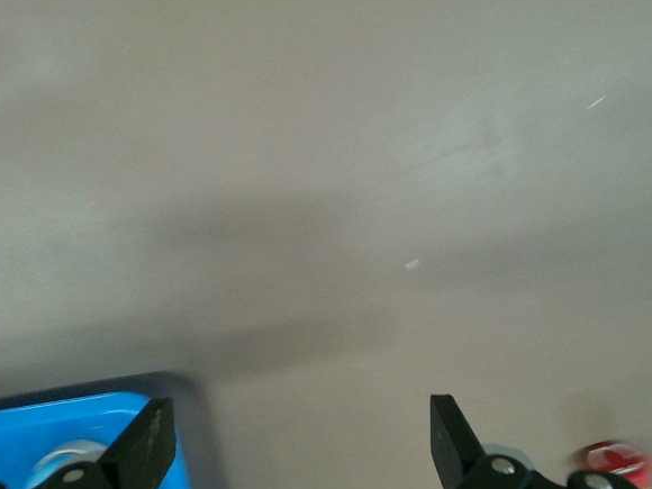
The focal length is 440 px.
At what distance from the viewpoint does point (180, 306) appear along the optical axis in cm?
31.7

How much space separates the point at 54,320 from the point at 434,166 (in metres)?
0.297

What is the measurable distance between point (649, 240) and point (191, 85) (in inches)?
13.37

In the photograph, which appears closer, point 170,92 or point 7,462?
point 170,92

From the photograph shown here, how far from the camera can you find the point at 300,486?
1.094ft

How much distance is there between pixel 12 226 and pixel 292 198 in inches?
7.99

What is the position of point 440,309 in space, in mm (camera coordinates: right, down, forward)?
(83, 47, 314)

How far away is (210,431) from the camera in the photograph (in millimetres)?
329

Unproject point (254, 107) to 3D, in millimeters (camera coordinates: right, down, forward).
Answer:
(-49, -94, 299)

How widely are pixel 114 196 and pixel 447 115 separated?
240 millimetres

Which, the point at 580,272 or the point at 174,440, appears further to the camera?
the point at 580,272

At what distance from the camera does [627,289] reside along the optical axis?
310 millimetres

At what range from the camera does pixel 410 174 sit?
303mm

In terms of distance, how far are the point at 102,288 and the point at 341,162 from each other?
19.5 centimetres

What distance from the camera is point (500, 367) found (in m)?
0.318

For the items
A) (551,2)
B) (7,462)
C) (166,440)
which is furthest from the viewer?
(7,462)

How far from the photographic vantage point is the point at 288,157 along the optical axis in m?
0.303

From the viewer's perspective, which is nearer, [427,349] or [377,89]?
[377,89]

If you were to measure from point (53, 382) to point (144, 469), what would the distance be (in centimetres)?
25.6

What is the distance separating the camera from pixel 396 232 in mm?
308

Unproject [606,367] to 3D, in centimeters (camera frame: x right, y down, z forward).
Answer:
(20.8, 9.1, 31.7)

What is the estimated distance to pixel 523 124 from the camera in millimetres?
297

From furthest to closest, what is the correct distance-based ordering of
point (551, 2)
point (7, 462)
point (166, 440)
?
1. point (7, 462)
2. point (551, 2)
3. point (166, 440)
